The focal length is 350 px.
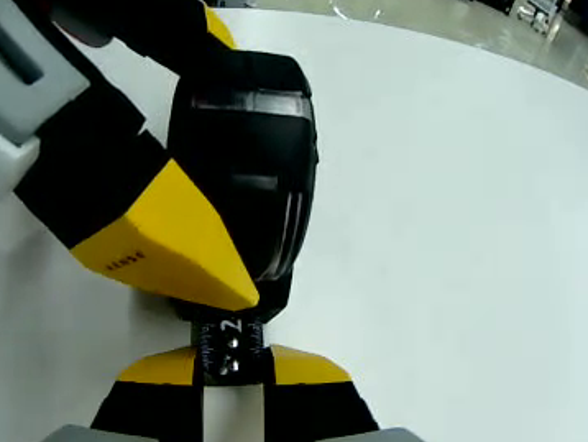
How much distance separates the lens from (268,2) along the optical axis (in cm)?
217.8

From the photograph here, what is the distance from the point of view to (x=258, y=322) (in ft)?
0.40

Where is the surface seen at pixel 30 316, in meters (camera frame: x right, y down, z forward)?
(-0.112, 0.046, 0.116)

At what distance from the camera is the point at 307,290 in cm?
15.5

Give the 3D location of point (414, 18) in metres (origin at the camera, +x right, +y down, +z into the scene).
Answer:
(1.131, -1.713, 2.560)

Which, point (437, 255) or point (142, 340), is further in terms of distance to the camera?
point (437, 255)

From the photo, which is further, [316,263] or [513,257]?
[513,257]

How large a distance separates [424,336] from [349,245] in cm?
5.9

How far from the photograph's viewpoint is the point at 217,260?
78 millimetres

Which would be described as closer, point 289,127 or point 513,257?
point 289,127

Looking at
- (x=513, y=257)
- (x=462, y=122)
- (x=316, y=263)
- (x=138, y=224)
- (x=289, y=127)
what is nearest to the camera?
(x=138, y=224)

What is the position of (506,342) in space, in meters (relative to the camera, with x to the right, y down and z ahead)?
(0.119, 0.069, 0.158)

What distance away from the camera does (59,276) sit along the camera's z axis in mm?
130

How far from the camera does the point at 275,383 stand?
3.45 inches

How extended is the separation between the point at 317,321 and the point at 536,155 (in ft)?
0.87

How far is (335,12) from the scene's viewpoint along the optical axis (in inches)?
89.92

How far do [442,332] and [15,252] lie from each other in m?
0.21

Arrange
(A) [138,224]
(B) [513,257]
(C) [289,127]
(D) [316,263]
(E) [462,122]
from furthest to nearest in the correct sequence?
(E) [462,122], (B) [513,257], (D) [316,263], (C) [289,127], (A) [138,224]

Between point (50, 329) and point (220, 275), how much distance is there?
3.90 inches

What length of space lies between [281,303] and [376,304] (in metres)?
0.06

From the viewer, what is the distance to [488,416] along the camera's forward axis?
0.13m

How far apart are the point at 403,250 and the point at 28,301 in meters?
0.18

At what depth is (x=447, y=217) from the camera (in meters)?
0.20
